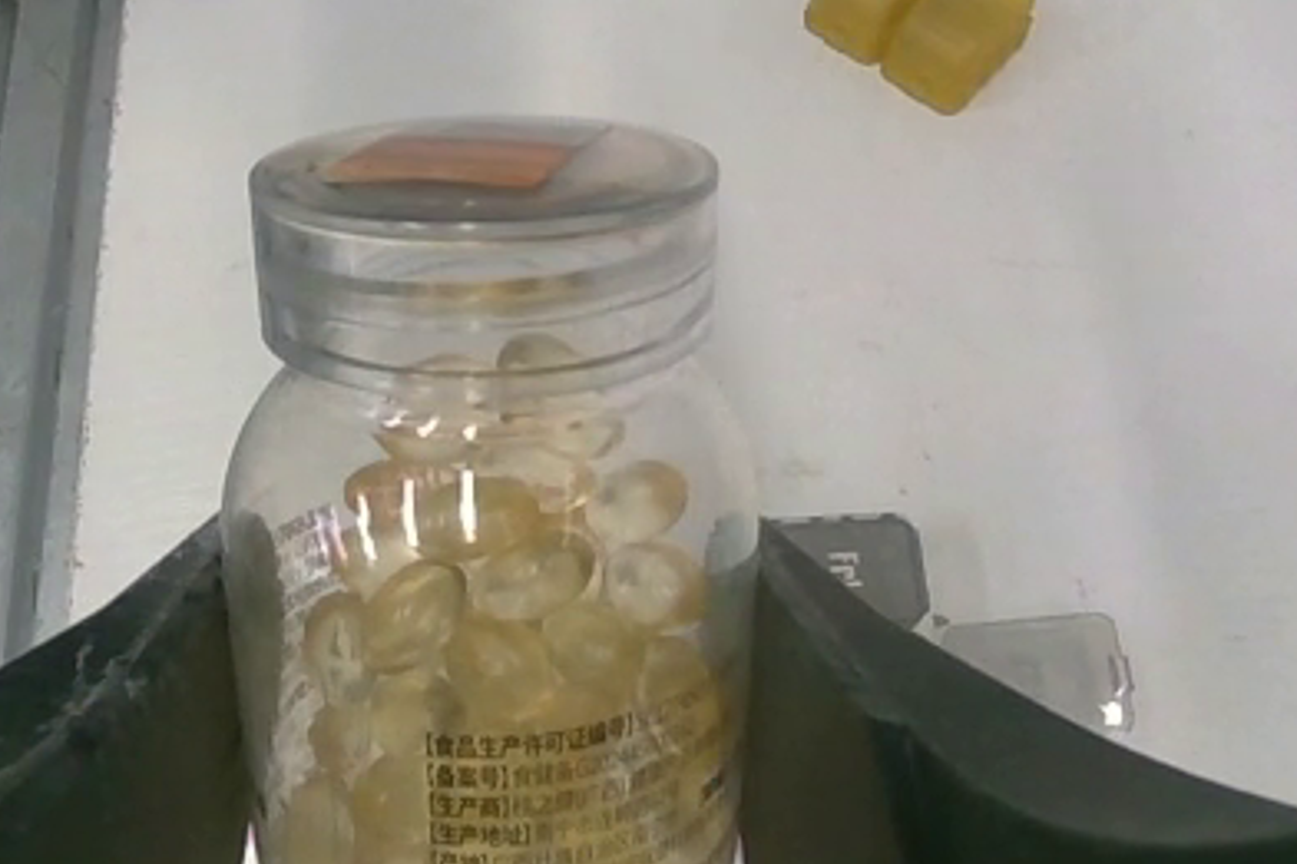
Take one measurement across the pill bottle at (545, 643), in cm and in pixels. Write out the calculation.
Physical size ≈ 4.7 cm
Opposite edges: (233, 643), (749, 643)
Size in the image = 749 − 233 = 516 px
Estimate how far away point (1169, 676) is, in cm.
31.4
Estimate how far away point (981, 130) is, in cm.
38.2
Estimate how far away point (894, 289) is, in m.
0.364
